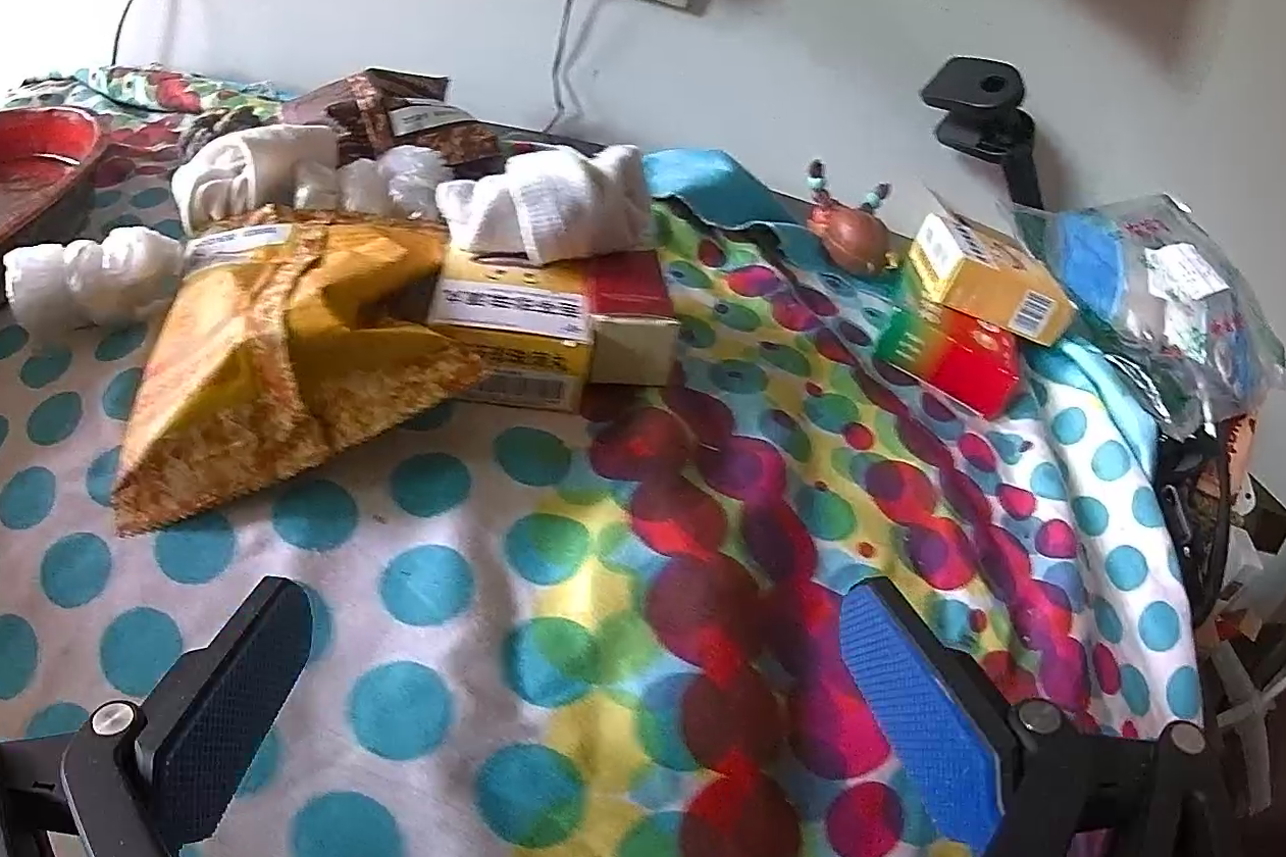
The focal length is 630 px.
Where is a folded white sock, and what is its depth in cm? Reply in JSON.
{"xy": [547, 204], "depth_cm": 20.0}
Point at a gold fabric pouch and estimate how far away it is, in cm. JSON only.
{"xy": [271, 370], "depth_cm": 15.2}
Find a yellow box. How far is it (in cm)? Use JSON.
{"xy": [986, 279], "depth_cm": 26.5}
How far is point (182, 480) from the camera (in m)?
0.149
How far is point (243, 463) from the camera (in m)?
0.153
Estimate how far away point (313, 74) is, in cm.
43.1
